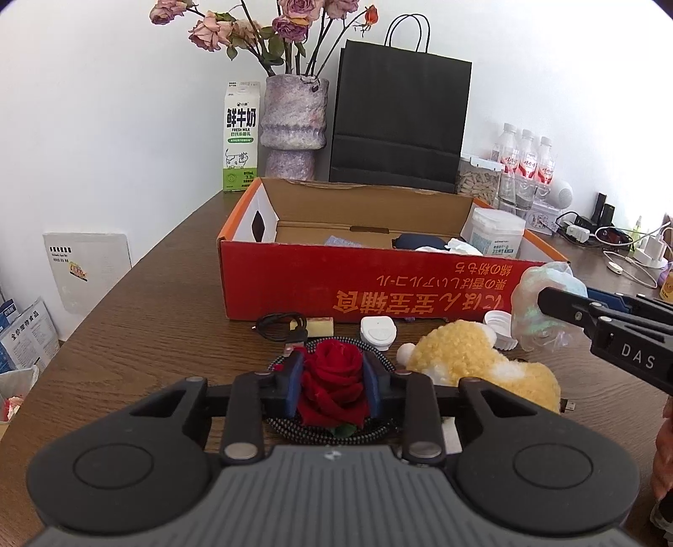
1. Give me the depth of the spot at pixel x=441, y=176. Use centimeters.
57.8
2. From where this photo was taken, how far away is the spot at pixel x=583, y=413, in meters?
0.175
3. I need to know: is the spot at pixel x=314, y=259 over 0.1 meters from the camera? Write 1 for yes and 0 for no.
1
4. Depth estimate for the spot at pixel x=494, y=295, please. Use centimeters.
25.6
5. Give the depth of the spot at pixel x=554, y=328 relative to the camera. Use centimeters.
17.1
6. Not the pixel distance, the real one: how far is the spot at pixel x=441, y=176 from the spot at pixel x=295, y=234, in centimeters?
34.5
